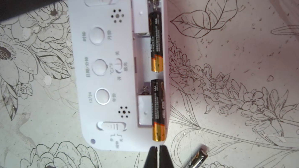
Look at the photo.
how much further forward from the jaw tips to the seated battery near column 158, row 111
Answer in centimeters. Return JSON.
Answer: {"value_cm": 2.6}
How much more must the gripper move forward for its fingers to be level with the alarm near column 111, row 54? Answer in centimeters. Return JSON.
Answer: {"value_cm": 4.2}
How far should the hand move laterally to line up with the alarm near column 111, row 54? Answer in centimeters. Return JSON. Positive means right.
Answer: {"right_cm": -3.6}
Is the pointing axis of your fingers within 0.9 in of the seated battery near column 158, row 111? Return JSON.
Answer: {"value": true}
